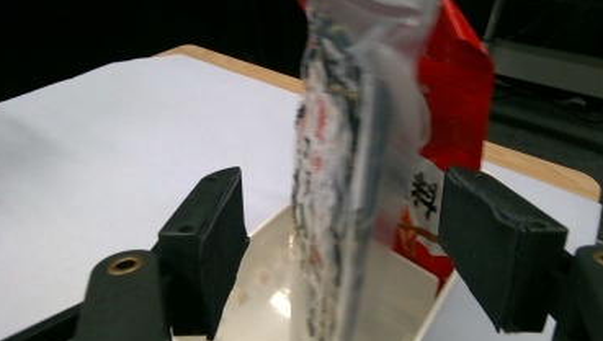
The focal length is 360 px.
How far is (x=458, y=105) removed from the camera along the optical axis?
0.563 ft

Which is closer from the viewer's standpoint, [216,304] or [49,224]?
[216,304]

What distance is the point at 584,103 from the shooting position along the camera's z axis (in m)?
1.74

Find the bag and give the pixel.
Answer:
(350, 134)

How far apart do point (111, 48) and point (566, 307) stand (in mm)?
1414

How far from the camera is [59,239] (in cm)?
35.1

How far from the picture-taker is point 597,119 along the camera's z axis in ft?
5.52

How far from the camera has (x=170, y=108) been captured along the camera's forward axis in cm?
54.1

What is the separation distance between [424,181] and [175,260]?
0.575ft

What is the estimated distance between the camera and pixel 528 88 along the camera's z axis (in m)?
1.86

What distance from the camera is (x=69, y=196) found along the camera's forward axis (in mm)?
397

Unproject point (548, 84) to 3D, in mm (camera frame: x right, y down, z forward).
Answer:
(1052, -369, 1470)

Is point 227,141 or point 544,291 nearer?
point 544,291

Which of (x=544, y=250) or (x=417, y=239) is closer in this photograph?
(x=544, y=250)

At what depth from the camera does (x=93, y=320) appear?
0.175ft

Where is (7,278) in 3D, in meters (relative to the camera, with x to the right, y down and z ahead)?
(-0.258, 0.095, 0.319)

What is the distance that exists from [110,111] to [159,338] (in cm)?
56.7

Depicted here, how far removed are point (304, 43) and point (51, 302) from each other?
163.2 cm
